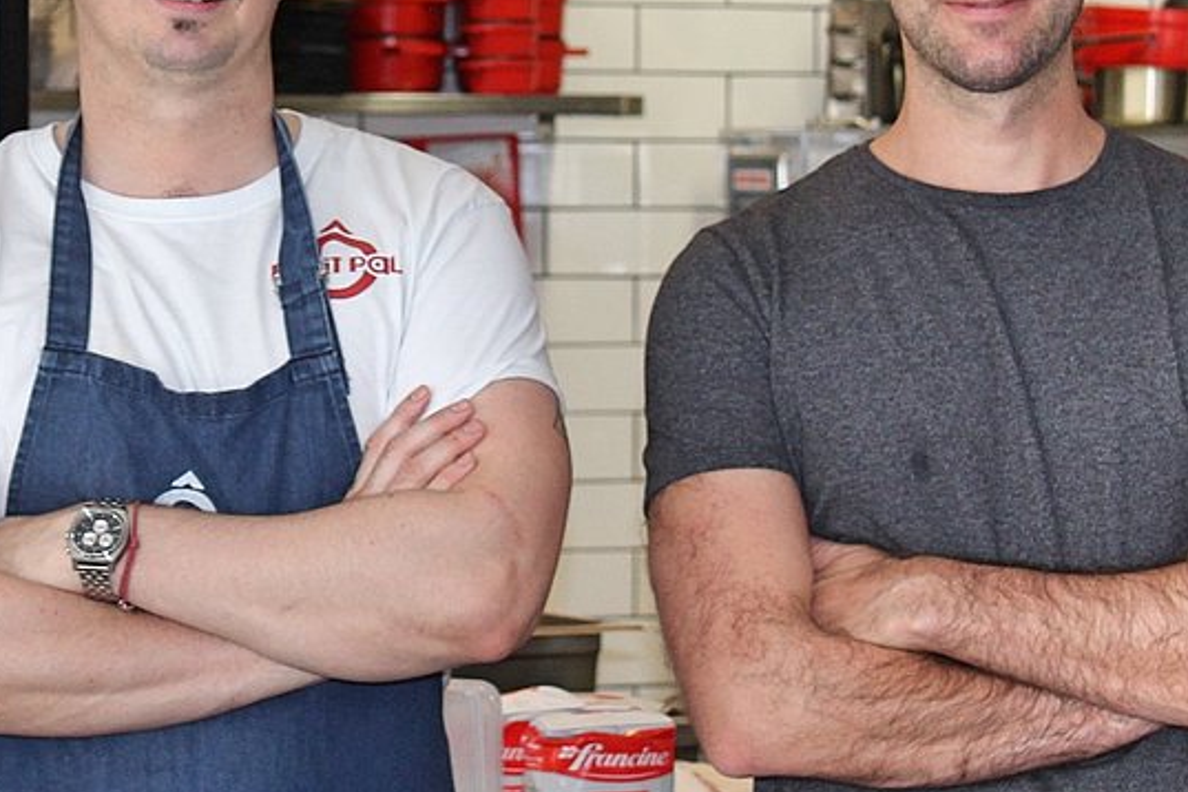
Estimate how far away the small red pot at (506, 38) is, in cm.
577.7
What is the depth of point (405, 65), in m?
5.738
